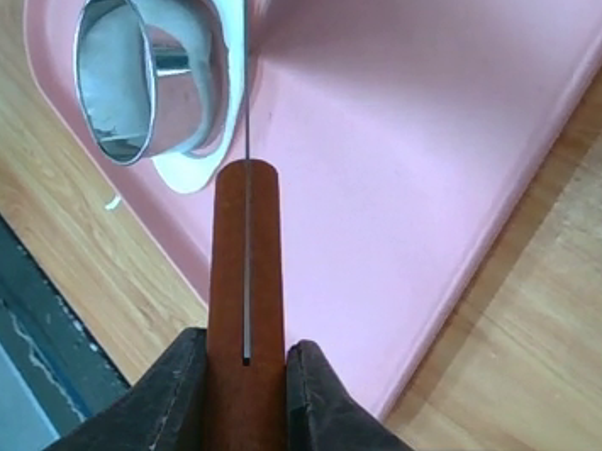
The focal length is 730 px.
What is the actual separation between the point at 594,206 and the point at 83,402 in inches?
15.91

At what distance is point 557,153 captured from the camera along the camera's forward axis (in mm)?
198

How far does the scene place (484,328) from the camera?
22.7cm

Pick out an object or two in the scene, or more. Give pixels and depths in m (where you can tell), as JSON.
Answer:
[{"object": "ring", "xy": [131, 72]}, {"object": "scraper", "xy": [245, 251], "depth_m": 0.143}, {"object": "mat", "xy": [453, 31], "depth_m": 0.213}]

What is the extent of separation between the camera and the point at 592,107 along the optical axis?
0.619 ft

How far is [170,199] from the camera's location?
355 mm

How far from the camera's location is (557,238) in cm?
20.2

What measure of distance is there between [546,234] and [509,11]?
62 mm

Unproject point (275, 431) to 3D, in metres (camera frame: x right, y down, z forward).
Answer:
(-0.003, 0.027, 0.093)

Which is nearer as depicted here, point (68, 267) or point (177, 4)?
point (177, 4)

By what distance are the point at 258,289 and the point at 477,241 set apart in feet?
0.32

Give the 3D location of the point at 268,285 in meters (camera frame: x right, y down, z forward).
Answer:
(-0.006, 0.012, 0.138)

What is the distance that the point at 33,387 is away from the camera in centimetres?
56.2

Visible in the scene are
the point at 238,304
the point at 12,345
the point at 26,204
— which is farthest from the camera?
the point at 12,345

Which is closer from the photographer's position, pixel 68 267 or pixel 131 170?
pixel 131 170

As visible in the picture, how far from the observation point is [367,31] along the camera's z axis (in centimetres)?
23.9

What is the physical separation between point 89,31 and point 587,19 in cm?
21.1

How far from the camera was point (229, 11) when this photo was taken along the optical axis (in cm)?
28.2
